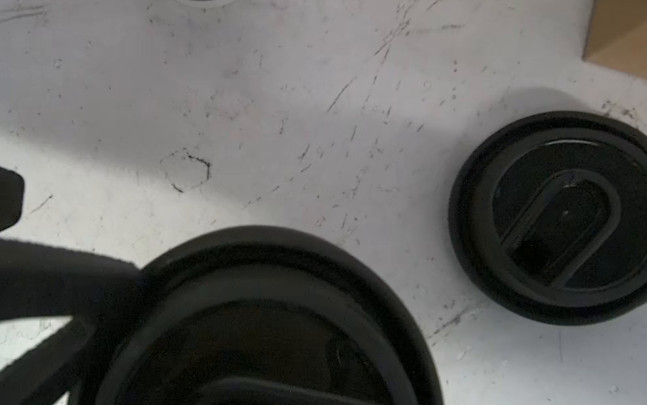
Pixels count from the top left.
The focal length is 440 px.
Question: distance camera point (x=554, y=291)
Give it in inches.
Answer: around 8.0 inches

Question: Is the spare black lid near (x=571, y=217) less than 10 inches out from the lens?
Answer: yep

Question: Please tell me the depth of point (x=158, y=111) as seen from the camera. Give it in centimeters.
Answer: around 21.2 centimeters

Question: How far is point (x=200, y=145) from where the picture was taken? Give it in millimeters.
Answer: around 214 millimeters

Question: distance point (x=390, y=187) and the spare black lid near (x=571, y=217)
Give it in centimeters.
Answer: around 7.6 centimeters

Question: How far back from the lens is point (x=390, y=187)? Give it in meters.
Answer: around 0.228 meters

